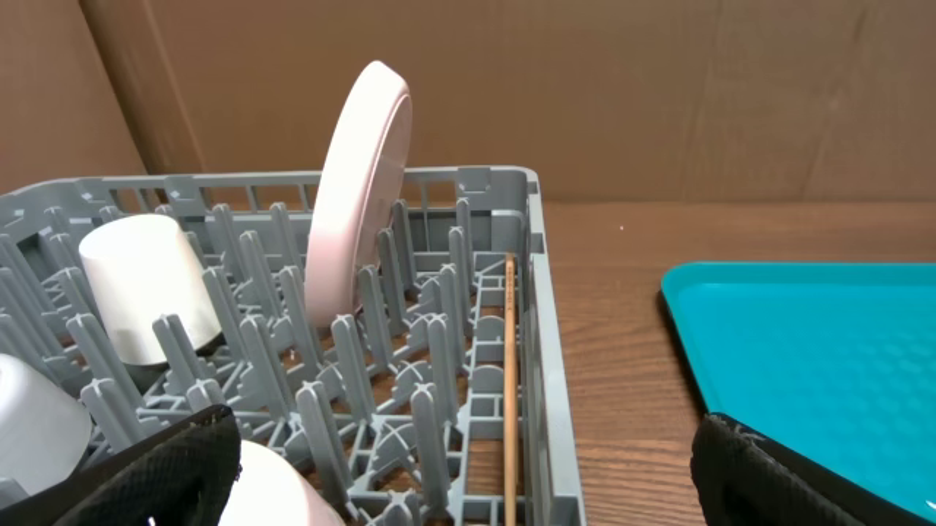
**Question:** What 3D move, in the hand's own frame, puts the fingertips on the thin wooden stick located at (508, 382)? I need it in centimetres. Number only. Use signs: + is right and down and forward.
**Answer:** (2.5, 12.4, 16.3)

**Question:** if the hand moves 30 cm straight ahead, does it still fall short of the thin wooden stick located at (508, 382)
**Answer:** no

